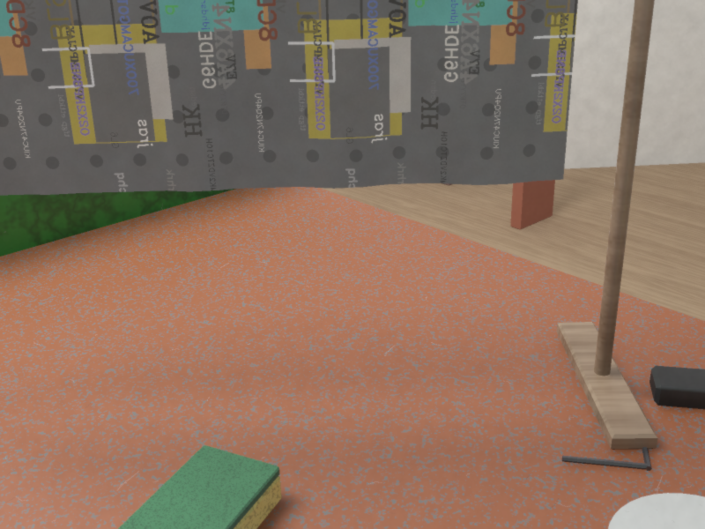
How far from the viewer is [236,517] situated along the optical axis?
467 mm

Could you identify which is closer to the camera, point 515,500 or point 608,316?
point 515,500

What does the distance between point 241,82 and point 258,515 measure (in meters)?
0.263

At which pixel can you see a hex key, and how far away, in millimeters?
(612, 463), 537 millimeters

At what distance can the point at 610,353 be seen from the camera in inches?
23.96

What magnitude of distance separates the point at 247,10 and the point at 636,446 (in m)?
0.374

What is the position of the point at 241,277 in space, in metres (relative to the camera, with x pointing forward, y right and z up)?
(0.817, -0.108, -0.012)

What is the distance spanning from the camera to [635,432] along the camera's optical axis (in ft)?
1.808

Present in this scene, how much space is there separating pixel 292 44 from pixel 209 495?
10.77 inches

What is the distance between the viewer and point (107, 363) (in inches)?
26.44

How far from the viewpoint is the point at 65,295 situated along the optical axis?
78.8cm

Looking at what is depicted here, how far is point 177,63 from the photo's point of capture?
0.514m

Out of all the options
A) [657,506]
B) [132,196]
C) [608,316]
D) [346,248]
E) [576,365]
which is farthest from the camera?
[132,196]

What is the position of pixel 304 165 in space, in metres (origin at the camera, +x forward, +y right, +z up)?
(0.542, -0.031, 0.064)

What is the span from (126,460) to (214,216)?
1.499ft

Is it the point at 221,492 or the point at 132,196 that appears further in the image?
the point at 132,196

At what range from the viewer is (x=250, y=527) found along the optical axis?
0.483m

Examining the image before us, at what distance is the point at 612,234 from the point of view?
573 mm
